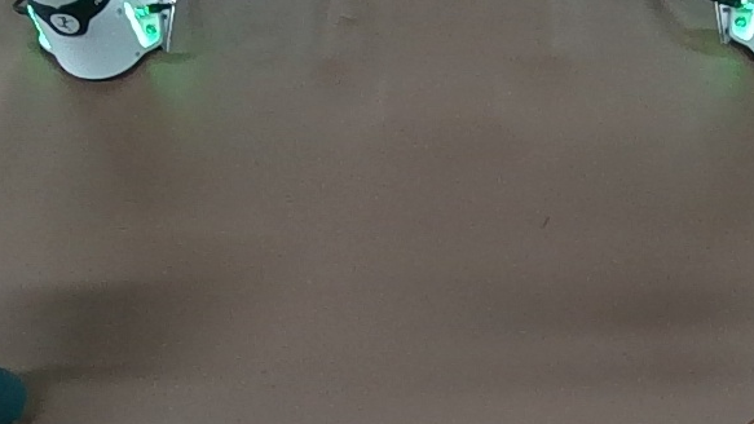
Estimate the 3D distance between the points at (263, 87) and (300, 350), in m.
0.429
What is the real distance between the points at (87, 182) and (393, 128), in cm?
45.0
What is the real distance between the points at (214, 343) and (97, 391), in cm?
16.2
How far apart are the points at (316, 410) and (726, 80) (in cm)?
77.7
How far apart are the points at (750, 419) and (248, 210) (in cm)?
73.6
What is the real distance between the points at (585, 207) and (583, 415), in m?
0.303
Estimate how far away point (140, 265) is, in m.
1.185
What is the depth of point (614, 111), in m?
1.259
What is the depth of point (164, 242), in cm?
119.7
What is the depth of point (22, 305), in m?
1.165
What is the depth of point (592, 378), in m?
1.113
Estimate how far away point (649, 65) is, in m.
1.283
